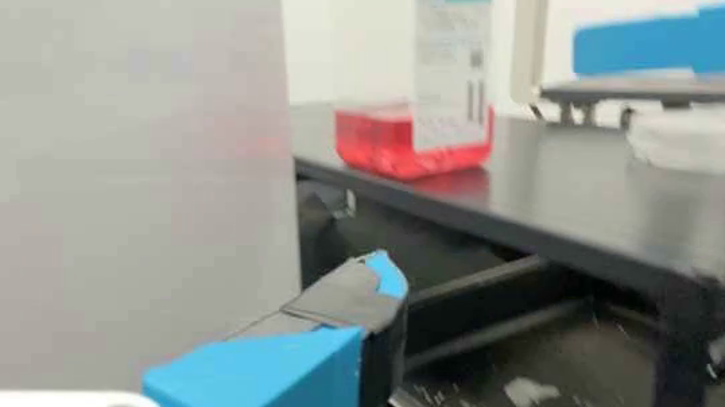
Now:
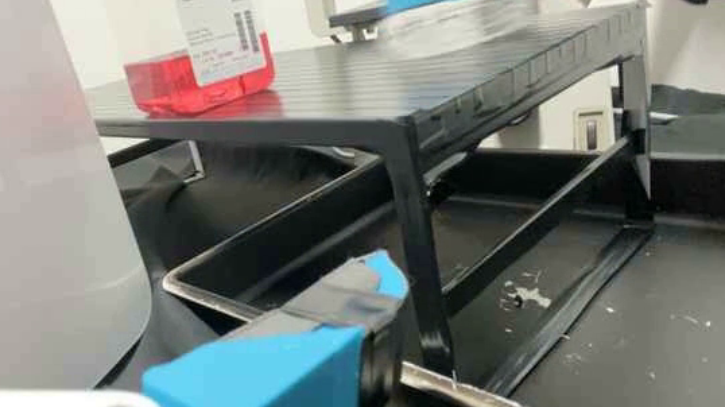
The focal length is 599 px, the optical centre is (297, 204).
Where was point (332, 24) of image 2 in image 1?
[541, 96]
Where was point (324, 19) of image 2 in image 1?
[529, 86]
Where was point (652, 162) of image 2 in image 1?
out of view
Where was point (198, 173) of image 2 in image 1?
[349, 210]
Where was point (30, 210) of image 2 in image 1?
[216, 235]
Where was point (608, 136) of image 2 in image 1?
out of view
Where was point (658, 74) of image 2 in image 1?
out of view
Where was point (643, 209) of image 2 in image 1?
out of view
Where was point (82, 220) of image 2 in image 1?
[258, 254]
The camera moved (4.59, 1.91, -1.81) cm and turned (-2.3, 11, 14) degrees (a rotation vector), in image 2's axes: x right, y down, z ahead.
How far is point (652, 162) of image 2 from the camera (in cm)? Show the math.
Same point in image 1: out of view, so can't triangulate
Depth ~ 41.8 cm
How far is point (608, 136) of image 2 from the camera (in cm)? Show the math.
Same point in image 1: out of view, so can't triangulate
Depth ~ 55.4 cm
